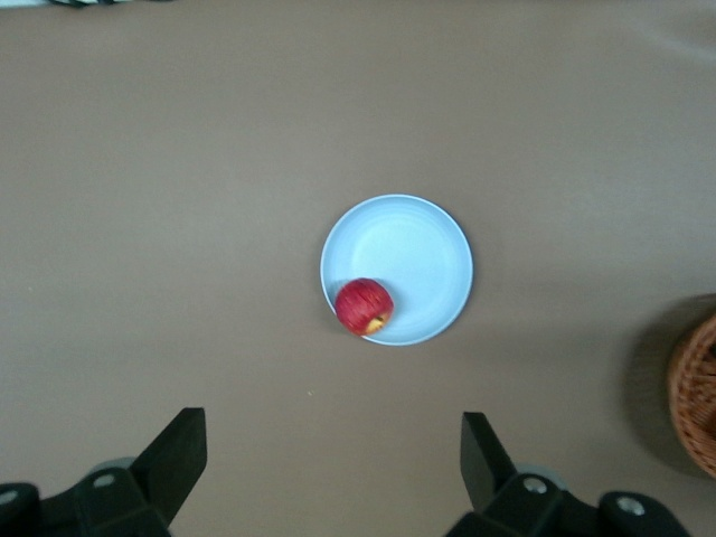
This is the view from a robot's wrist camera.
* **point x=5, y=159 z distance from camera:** 647 mm
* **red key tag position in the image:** no red key tag visible
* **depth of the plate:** 587 mm
